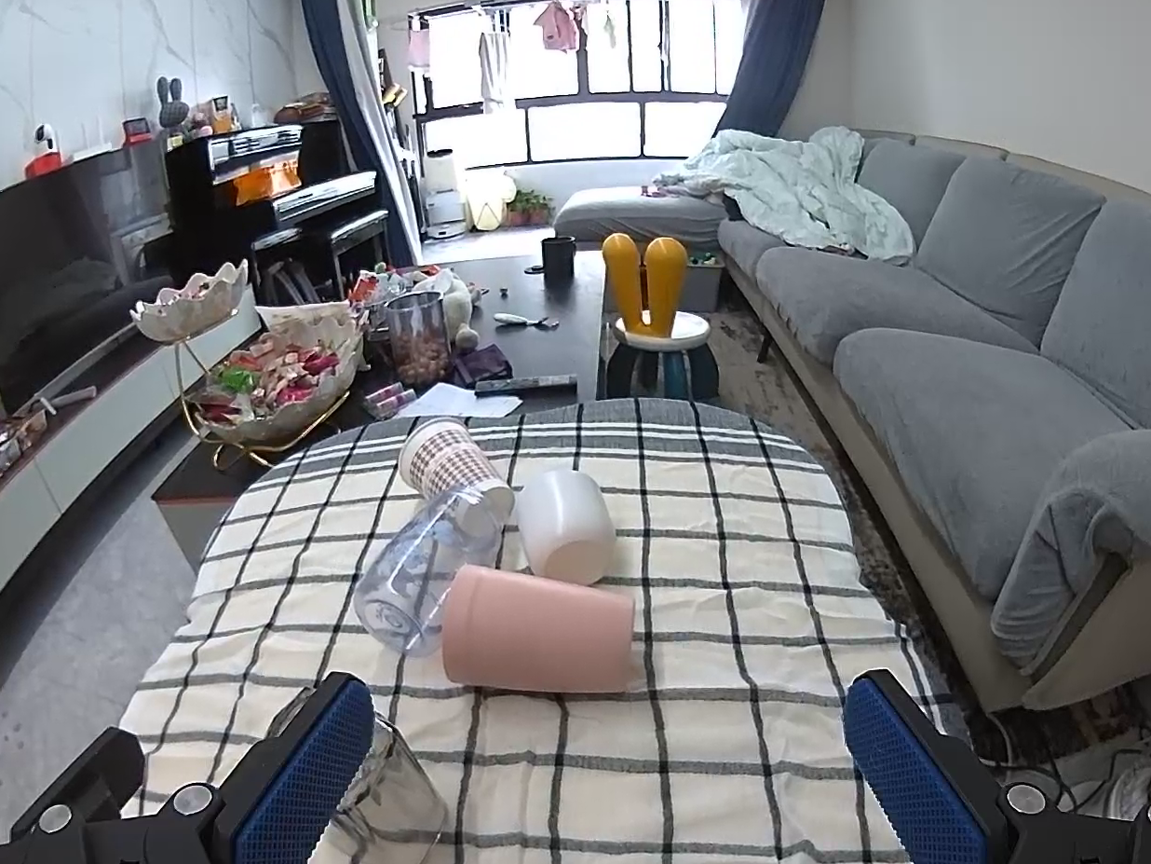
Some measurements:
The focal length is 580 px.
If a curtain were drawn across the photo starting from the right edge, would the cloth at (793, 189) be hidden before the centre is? yes
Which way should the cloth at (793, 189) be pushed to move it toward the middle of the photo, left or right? left
